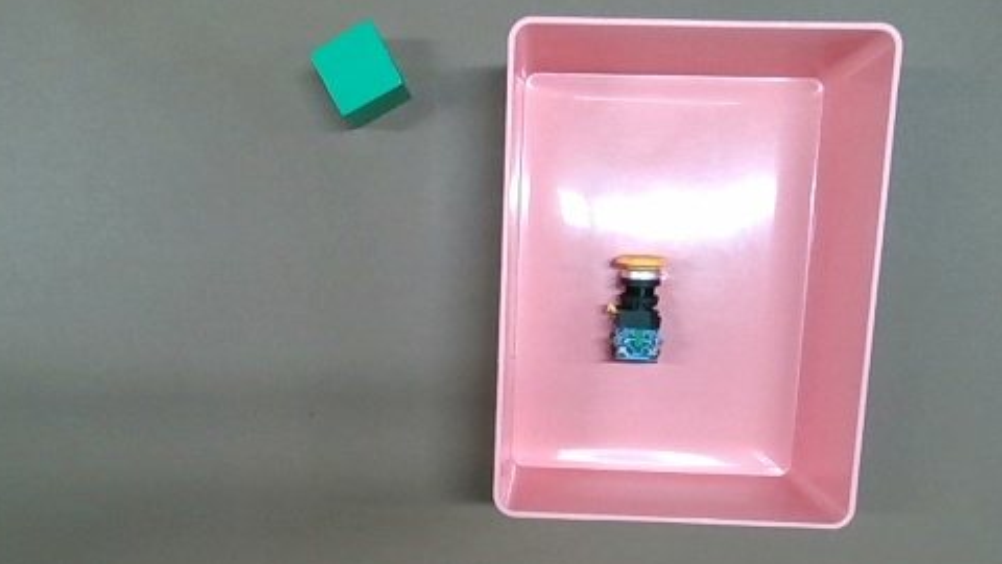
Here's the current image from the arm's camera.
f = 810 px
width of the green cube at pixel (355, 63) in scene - 4.9 centimetres.
